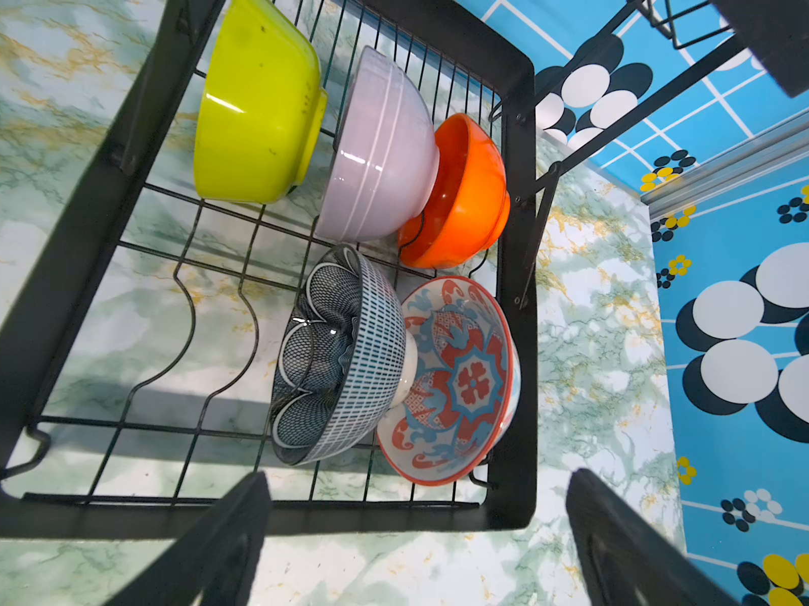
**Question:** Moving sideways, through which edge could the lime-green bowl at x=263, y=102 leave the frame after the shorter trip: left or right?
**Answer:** Left

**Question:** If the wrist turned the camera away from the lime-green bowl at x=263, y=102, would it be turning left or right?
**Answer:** Right

